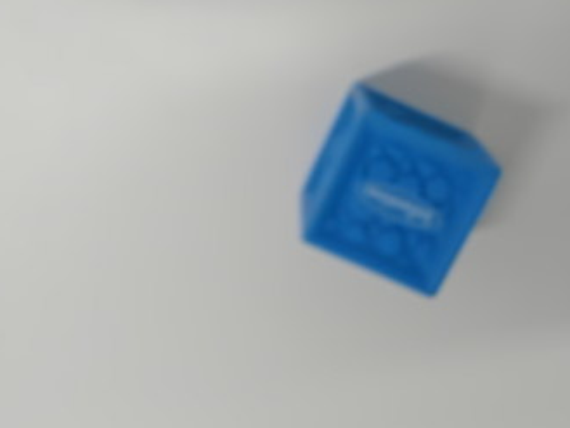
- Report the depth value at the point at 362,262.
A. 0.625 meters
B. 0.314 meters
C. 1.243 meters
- B
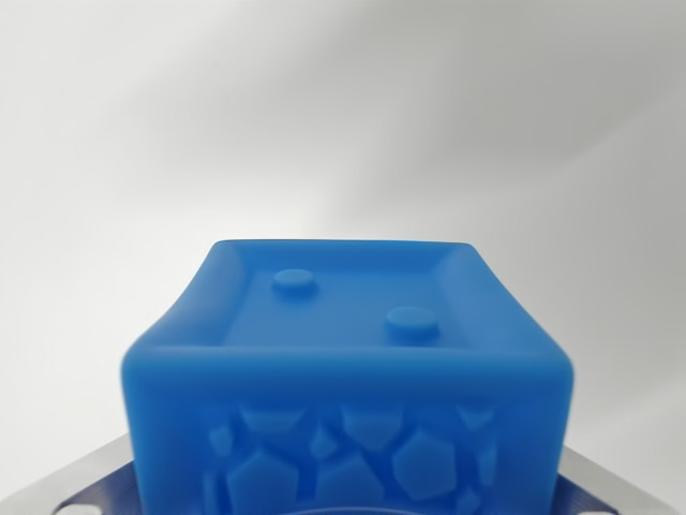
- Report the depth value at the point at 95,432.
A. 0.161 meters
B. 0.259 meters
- B
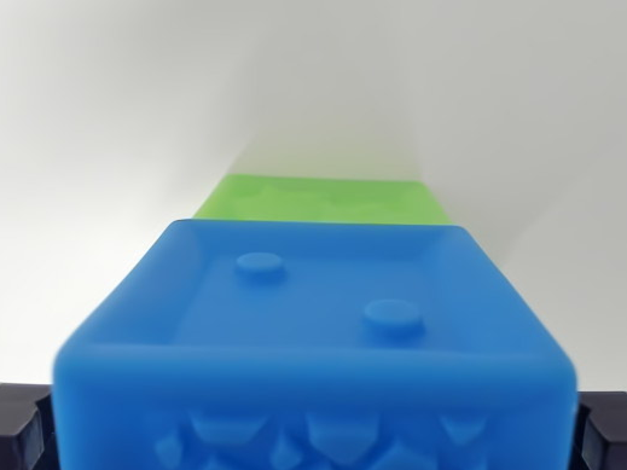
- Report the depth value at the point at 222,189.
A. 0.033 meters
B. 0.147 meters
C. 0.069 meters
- B
